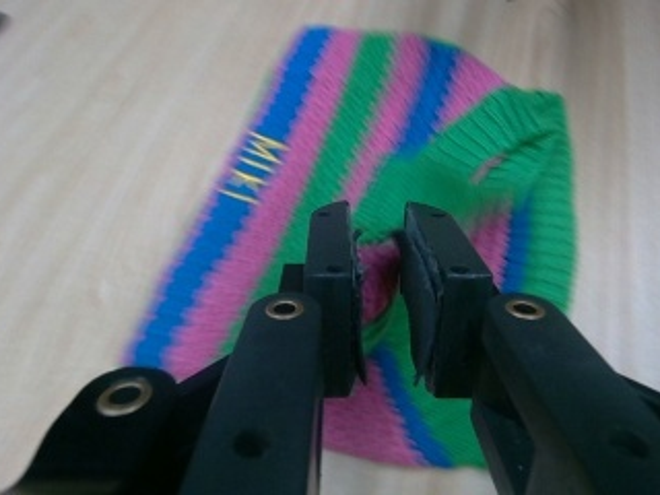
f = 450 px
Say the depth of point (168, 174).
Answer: I'd say 0.223 m.
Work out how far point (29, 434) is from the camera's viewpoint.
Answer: Estimated at 0.166 m.
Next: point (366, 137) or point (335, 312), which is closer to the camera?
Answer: point (335, 312)
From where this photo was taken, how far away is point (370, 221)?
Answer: Depth: 0.174 m.
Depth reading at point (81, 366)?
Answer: It's roughly 0.176 m from the lens.
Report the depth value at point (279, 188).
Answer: Estimated at 0.198 m.
